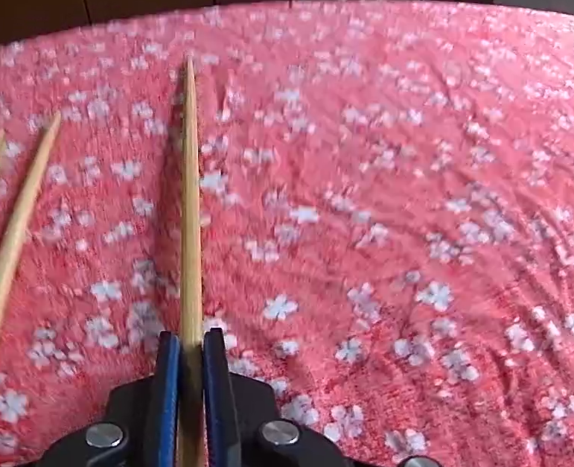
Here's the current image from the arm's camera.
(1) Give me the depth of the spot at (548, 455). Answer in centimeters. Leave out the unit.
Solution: 11.8
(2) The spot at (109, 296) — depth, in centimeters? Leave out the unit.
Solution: 14.5
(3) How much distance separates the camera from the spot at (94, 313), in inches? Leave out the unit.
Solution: 5.5
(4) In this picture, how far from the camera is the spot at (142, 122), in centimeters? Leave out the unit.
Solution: 21.1
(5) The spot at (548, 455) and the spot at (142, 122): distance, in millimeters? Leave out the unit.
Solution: 220
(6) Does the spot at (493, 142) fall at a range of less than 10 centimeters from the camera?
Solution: Nope.
